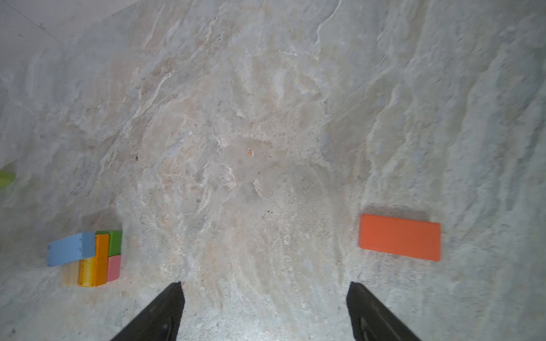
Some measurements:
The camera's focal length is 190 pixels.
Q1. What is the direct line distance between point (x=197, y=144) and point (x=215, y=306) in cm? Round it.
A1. 19 centimetres

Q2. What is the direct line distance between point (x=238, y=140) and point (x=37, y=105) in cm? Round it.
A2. 44 centimetres

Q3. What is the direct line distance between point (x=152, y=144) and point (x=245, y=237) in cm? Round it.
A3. 19 centimetres

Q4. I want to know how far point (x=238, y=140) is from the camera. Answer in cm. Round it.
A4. 25 centimetres

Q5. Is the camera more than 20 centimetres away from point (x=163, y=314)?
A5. no

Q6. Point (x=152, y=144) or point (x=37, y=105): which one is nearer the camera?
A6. point (x=152, y=144)

